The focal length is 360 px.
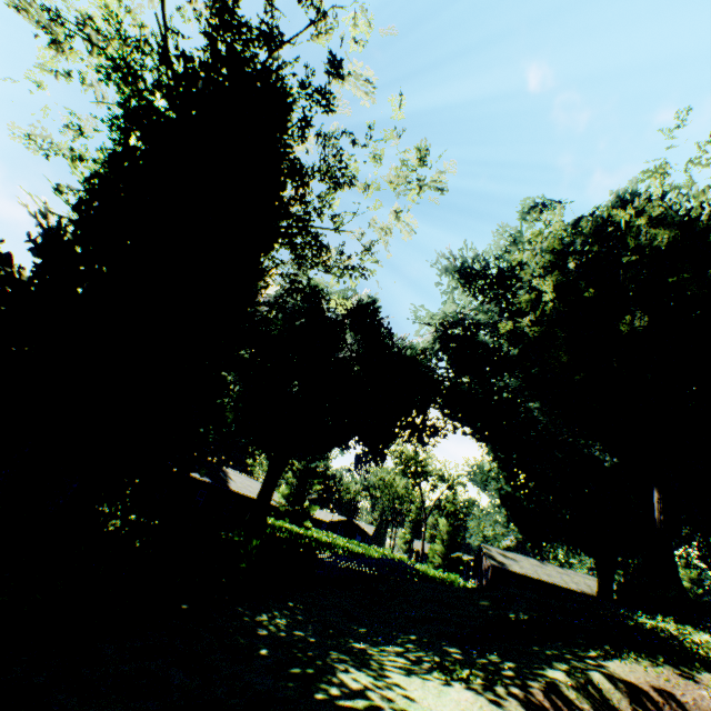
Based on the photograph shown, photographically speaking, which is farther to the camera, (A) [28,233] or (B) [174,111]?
(A) [28,233]

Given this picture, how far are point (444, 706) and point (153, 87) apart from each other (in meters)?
17.3

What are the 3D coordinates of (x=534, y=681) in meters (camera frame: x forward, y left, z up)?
(8.13, -4.10, -7.46)

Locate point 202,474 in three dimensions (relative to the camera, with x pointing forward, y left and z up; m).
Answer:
(16.94, 7.28, -5.69)

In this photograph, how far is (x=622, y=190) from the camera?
83.2 ft

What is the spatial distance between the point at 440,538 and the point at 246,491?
4178cm

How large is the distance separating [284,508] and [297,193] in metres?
62.1

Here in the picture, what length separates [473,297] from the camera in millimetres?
33625

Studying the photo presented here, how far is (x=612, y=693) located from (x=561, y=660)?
1.33 m

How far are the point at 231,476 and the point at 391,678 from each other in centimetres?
4002

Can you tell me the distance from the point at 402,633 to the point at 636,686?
622 centimetres

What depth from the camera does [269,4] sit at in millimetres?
9383

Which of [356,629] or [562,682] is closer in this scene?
[562,682]

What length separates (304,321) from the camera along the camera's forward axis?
34.2 metres

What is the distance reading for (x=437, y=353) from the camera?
33719 millimetres

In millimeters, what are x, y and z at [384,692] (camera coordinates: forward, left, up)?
(6539, -542, -6202)

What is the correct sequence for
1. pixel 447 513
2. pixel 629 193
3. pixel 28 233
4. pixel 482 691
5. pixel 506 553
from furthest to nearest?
pixel 447 513 > pixel 506 553 > pixel 629 193 > pixel 28 233 > pixel 482 691

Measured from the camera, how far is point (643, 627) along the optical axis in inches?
518

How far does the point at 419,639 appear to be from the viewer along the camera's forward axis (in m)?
11.0

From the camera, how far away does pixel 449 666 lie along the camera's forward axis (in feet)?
28.0

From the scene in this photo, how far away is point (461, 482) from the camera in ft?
200

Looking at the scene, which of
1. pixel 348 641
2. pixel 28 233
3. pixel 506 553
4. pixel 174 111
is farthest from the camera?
pixel 506 553

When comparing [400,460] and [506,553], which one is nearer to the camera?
[506,553]
